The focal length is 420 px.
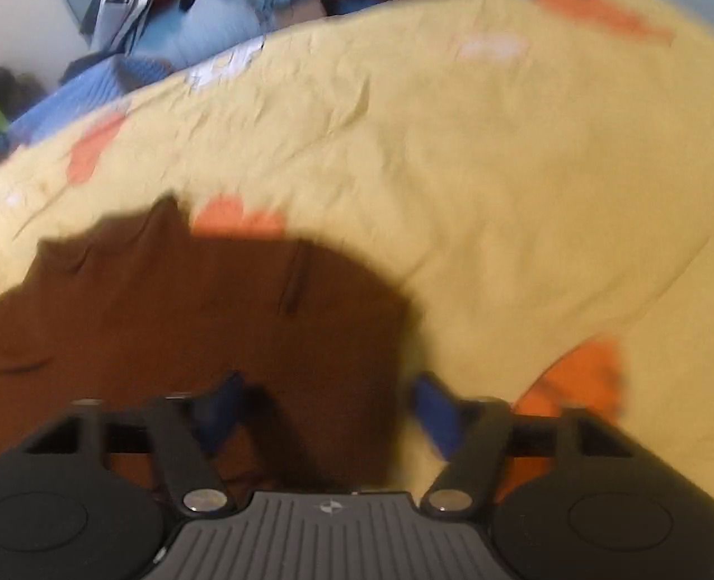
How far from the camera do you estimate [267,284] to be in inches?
7.95

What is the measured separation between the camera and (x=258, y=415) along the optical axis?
0.16 metres

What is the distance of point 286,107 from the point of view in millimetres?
311

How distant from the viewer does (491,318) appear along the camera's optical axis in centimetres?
16.7

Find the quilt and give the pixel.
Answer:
[502, 185]

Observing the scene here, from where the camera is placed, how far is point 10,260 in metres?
0.32

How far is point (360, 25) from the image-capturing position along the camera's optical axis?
14.97 inches

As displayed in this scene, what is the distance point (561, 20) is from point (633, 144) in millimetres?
202

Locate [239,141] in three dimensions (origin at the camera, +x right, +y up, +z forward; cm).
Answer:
(-9.0, 11.6, 30.1)

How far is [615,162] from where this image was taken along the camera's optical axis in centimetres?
19.3

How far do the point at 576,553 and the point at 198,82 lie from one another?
50.7 centimetres

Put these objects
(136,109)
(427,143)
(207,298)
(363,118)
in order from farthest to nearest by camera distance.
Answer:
(136,109) → (363,118) → (427,143) → (207,298)

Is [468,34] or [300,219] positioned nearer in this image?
[300,219]

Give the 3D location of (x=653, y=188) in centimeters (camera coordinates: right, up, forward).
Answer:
(15.9, 5.2, 17.6)

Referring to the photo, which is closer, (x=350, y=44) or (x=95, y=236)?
(x=95, y=236)

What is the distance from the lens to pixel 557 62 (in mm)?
260

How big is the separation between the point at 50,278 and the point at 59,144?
1.160 ft

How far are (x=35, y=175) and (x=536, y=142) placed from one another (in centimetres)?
59.7
